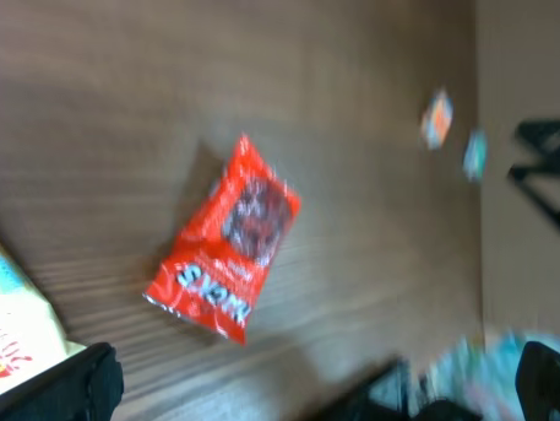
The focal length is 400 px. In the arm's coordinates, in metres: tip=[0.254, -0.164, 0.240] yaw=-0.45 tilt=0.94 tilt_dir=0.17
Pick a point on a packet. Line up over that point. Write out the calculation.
Packet: pixel (205, 287)
Where the gripper would land: (33, 278)
Offset right in the picture ≈ 0.118 m
Offset up in the picture ≈ -0.015 m
Picture right, in the arm's axes = (cos(yaw), sin(yaw)) = (cos(-0.45), sin(-0.45)) = (0.900, -0.435)
Picture up, in the arm's axes = (-sin(yaw), cos(yaw)) = (0.435, 0.900)
Move = offset right * picture right + offset up * picture up = 0.118 * (0.900, -0.435) + (-0.015) * (0.435, 0.900) = (0.100, -0.065) m
Target = tip + move = (0.254, -0.164) + (0.100, -0.065) = (0.354, -0.229) m
Distance to move = sqrt(0.100^2 + (-0.065)^2) = 0.119 m
Lined up before moving (within 0.02 m)? 0.119 >= 0.02, so no
